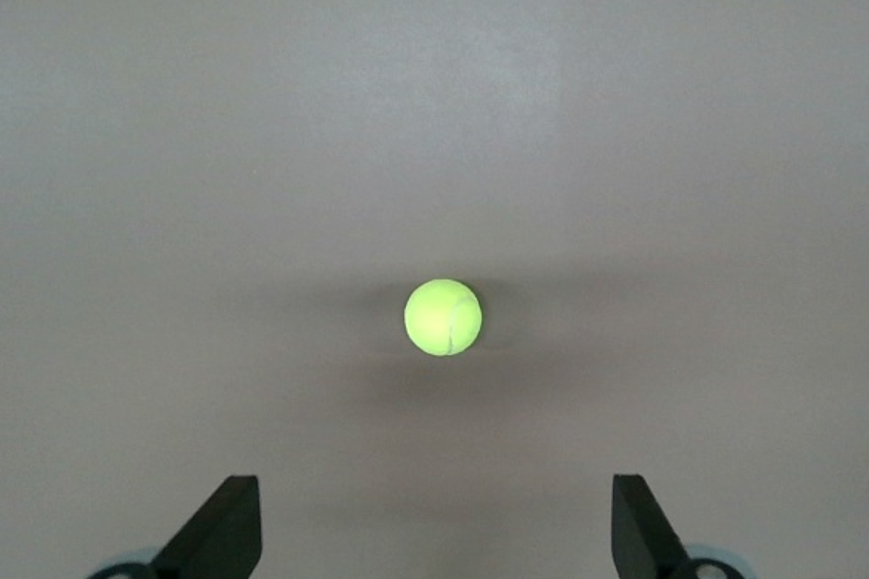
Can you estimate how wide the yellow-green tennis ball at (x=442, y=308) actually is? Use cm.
6.1 cm
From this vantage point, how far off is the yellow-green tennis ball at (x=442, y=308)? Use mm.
469 mm
